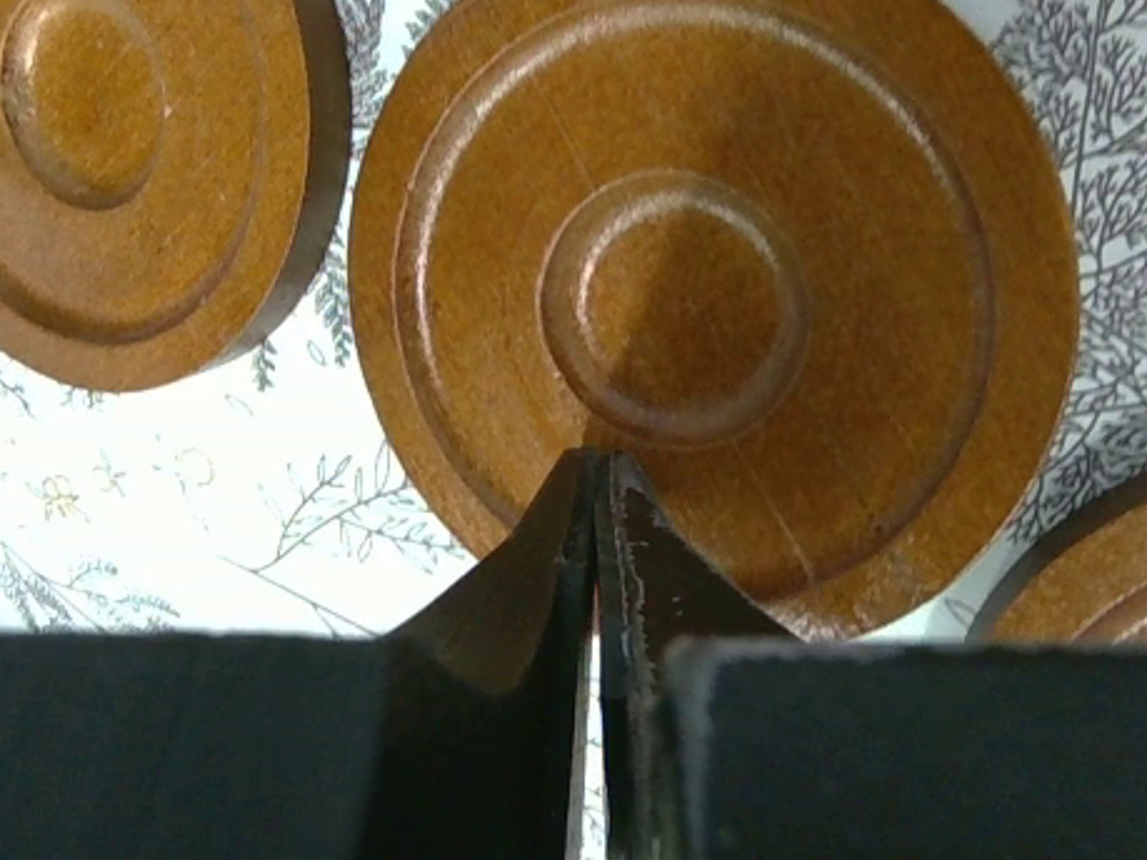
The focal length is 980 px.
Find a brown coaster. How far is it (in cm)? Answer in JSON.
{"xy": [708, 203], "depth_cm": 13.8}
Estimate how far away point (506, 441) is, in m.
0.158
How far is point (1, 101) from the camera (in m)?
0.185
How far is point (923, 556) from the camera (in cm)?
13.5
